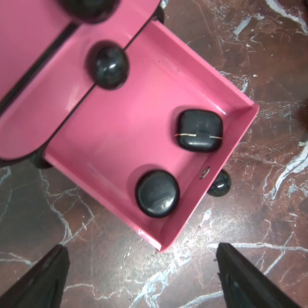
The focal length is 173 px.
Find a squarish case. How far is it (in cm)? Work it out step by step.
Position in the image: (200, 130)
Opposite edges: (177, 127), (222, 134)
Apparent size = √((222 - 177)² + (134 - 127)²) = 46 px
Physical size ≈ 4.9 cm
Distance = focal length × physical size / apparent size = 173 × 4.9 / 46 = 18.4 cm
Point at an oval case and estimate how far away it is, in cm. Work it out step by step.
Position in the image: (157, 193)
Opposite edges: (136, 194), (179, 194)
Apparent size = 179 - 136 = 43 px
Physical size ≈ 4.6 cm
Distance = focal length × physical size / apparent size = 173 × 4.6 / 43 = 18.5 cm
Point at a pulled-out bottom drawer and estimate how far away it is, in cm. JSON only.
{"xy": [122, 133], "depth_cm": 20.1}
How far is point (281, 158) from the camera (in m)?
0.218
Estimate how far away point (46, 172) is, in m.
0.206
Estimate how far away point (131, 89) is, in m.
0.205
